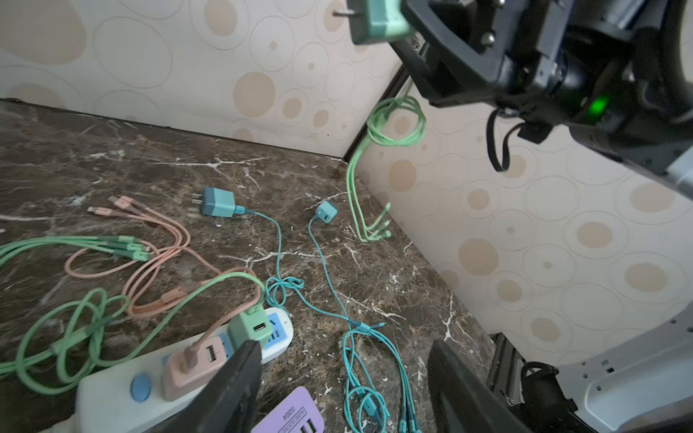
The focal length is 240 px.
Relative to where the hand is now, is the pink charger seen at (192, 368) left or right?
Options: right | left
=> left
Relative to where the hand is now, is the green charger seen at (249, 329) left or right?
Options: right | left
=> left
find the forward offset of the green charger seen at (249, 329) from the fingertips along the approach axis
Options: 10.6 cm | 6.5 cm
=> 10.6 cm
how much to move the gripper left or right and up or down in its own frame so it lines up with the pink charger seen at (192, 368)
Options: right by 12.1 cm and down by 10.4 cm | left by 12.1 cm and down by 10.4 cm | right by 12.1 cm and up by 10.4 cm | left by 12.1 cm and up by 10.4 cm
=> left by 12.1 cm and down by 10.4 cm
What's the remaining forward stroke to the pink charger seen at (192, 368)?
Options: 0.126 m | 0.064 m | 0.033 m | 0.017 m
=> 0.064 m
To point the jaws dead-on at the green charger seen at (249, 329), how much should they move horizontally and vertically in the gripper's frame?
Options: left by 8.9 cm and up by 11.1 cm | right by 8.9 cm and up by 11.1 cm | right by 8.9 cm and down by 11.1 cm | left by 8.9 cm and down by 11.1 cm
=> left by 8.9 cm and down by 11.1 cm
